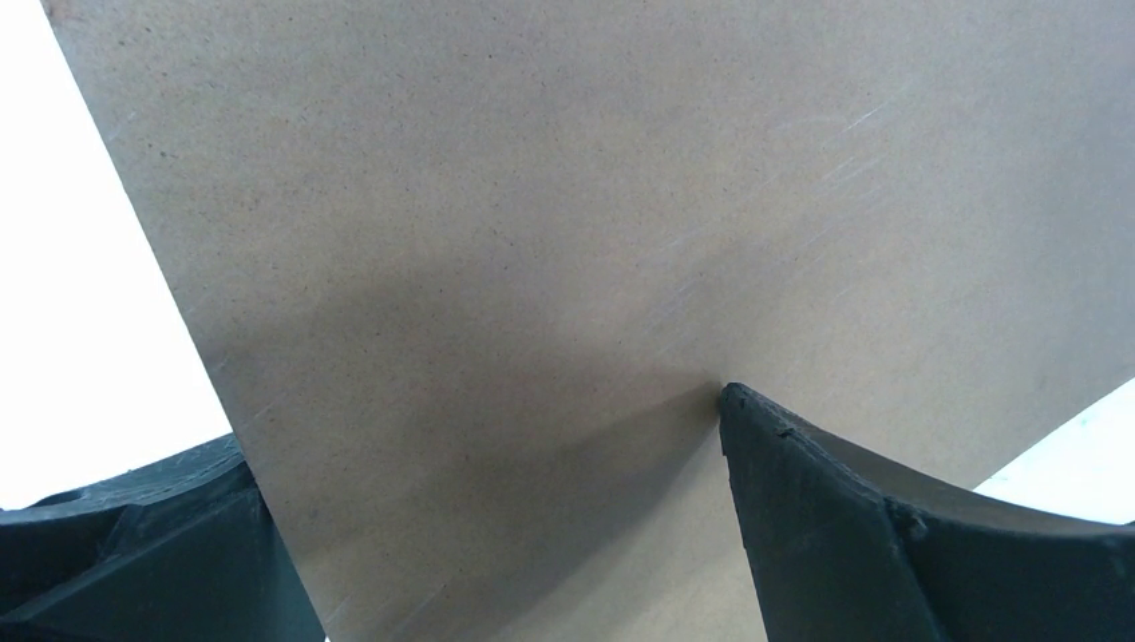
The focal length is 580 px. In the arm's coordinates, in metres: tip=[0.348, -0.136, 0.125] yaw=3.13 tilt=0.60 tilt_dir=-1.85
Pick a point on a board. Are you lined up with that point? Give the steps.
Board: pixel (537, 201)
Going straight down, the gripper lands at: (544, 394)
Error right in the image ≈ -0.004 m
Error up in the image ≈ 0.051 m
Image right, in the arm's axes = (cos(yaw), sin(yaw)) = (cos(3.13), sin(3.13)) = (-1.000, 0.012)
Image up, in the arm's axes = (-sin(yaw), cos(yaw)) = (-0.012, -1.000)
Move = error right × image right + error up × image up = -0.004 × (-1.000, 0.012) + 0.051 × (-0.012, -1.000) = (0.003, -0.051) m
Target = tip + move = (0.348, -0.136) + (0.003, -0.051) = (0.351, -0.187) m
Distance to move = √(0.003² + (-0.051)²) = 0.051 m
Lined up (within 0.02 m)? 0.051 ≥ 0.02, so no
